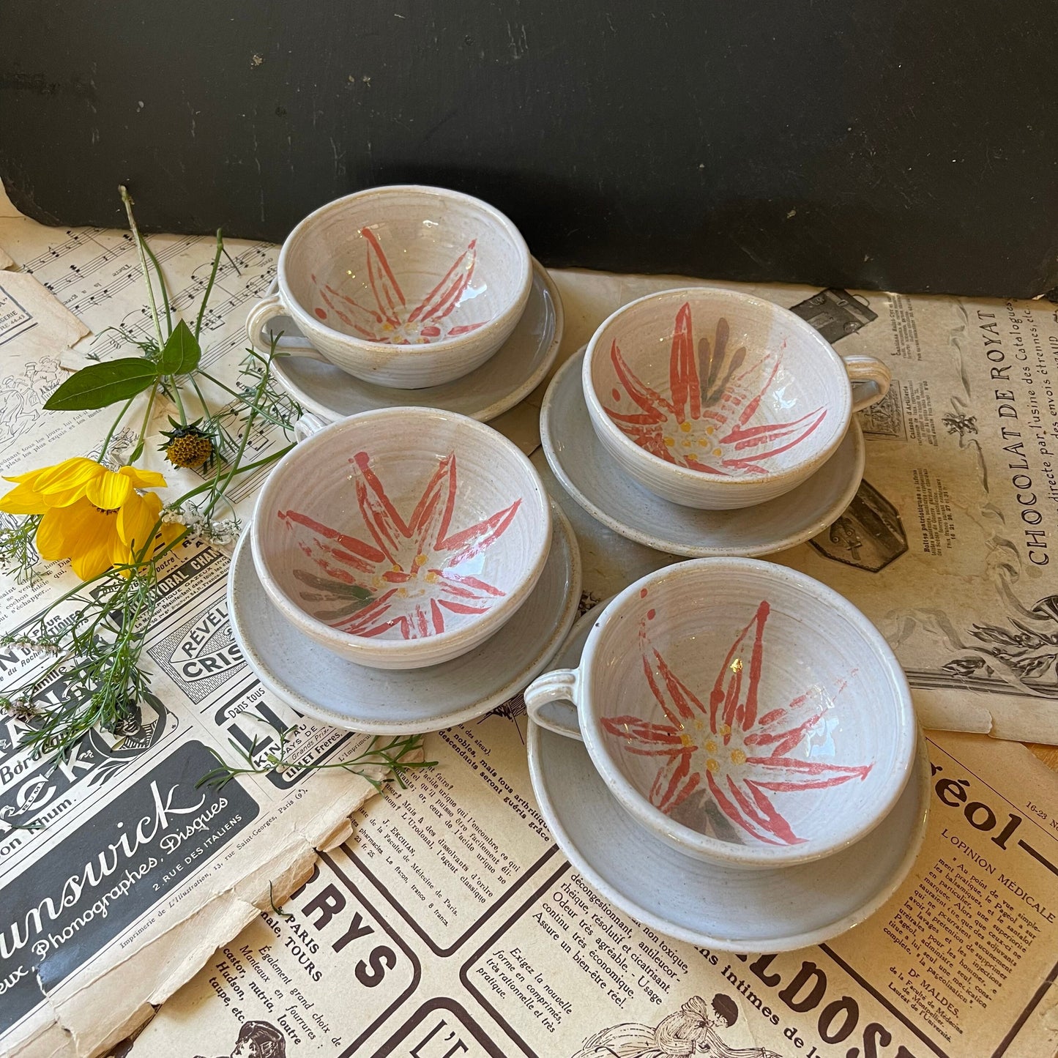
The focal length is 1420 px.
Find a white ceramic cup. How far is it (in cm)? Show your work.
Location: (737, 711)
Opposite edges: (541, 676), (909, 768)
Span in pixels = sqrt((909 - 541)^2 + (768 - 676)^2) = 379 px
Real span ≈ 13.9 cm
Depth = focal length * real span / span in pixels = 1420 * 13.9 / 379 = 52.1 cm
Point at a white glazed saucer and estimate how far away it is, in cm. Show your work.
Location: (706, 884)
Opposite edges: (541, 810), (884, 903)
Span in pixels = sqrt((884 - 541)^2 + (903 - 810)^2) = 355 px
Real span ≈ 12.2 cm
Depth = focal length * real span / span in pixels = 1420 * 12.2 / 355 = 48.8 cm
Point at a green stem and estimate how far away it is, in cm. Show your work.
Location: (143, 263)
Opposite edges: (121, 184), (159, 349)
Span in pixels = sqrt((159 - 121)^2 + (349 - 184)^2) = 169 px
Real span ≈ 8.3 cm
Depth = focal length * real span / span in pixels = 1420 * 8.3 / 169 = 69.7 cm
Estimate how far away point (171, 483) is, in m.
0.618
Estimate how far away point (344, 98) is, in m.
0.649
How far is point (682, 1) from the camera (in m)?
0.597
